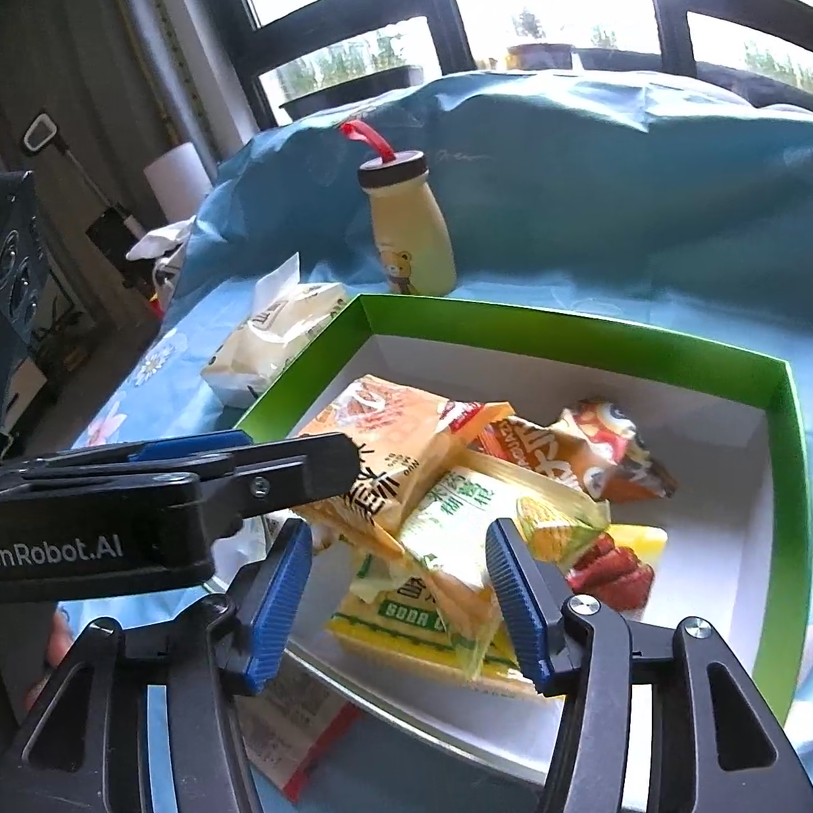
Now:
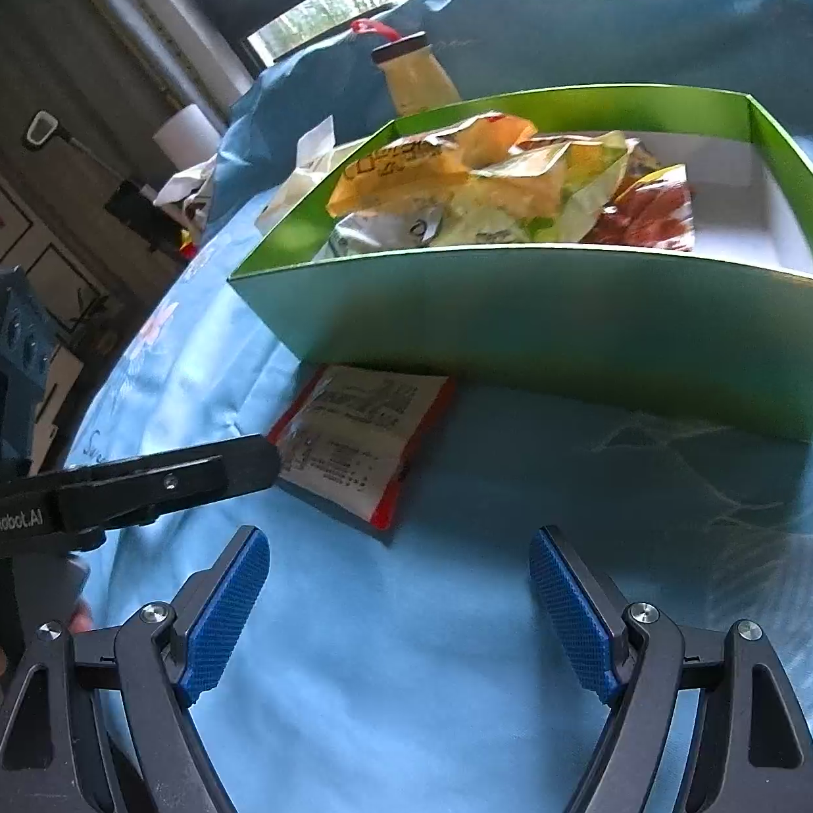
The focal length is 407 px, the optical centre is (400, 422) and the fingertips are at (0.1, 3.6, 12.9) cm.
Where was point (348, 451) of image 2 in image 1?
[266, 732]
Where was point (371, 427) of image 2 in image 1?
[286, 720]
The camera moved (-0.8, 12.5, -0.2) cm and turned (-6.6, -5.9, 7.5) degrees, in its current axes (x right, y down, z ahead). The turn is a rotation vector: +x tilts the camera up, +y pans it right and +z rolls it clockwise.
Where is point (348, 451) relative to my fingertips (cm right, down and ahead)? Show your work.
Same point in image 1: (266, 732)
Lens distortion: too large to triangulate
Depth ≈ 17.1 cm
Right of the camera = (x − centre x) × depth ÷ focal length = (348 − 400) × 17.1 ÷ 407 = -2.2 cm
Down from the camera = (y − centre y) × depth ÷ focal length = (451 − 422) × 17.1 ÷ 407 = 1.2 cm
Offset = (right, down, depth) − fingertips = (-2.2, 1.2, 17.1) − (0.1, 3.6, 12.9) = (-2.3, -2.4, 4.2) cm
Between the fingers? no
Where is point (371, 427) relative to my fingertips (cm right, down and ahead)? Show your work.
Same point in image 1: (286, 720)
Lens distortion: too large to triangulate
Depth ≈ 17.3 cm
Right of the camera = (x − centre x) × depth ÷ focal length = (371 − 400) × 17.3 ÷ 407 = -1.2 cm
Down from the camera = (y − centre y) × depth ÷ focal length = (427 − 422) × 17.3 ÷ 407 = 0.2 cm
Offset = (right, down, depth) − fingertips = (-1.2, 0.2, 17.3) − (0.1, 3.6, 12.9) = (-1.3, -3.4, 4.4) cm
Between the fingers? no
